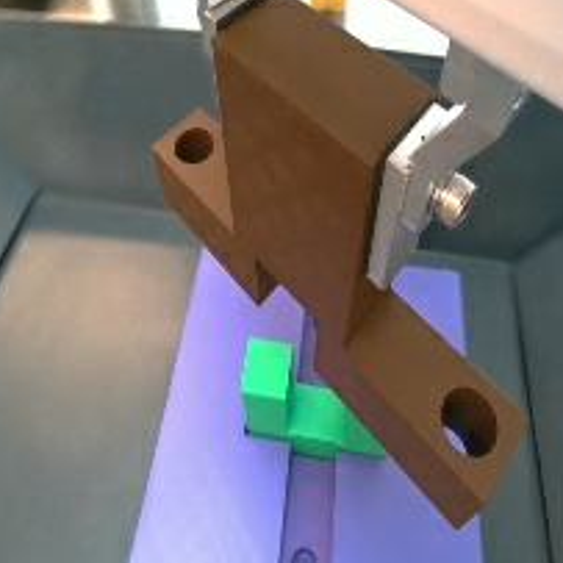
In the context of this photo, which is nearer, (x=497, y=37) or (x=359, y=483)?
(x=497, y=37)

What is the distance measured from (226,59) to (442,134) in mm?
64

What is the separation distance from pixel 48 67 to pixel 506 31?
1.434ft

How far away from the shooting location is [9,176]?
48.1cm

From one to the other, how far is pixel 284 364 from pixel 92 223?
30.4 centimetres

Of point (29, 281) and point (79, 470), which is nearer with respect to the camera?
point (79, 470)

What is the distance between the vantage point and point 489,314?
0.418m

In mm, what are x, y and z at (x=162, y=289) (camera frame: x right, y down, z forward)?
(-121, 6, 442)

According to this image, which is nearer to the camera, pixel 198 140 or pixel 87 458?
pixel 198 140

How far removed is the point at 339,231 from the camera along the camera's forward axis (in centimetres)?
12.4

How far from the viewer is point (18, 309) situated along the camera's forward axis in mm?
437

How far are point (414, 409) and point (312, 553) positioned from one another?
0.194 m

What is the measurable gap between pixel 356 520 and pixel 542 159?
0.280m

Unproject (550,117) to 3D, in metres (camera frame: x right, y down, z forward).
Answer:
(0.223, -0.102, 0.351)

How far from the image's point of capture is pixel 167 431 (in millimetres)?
323

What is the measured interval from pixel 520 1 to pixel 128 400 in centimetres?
38.7

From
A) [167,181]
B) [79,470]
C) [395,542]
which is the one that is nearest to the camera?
[167,181]

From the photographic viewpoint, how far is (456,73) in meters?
0.096

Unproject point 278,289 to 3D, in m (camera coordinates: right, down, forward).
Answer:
(-0.002, 0.005, 0.373)

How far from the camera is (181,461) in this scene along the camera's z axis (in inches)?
12.31

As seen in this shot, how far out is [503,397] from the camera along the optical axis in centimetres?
15.0

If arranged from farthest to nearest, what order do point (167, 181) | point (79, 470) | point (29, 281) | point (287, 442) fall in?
point (29, 281) → point (79, 470) → point (287, 442) → point (167, 181)

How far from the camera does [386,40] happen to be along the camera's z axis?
0.405 meters
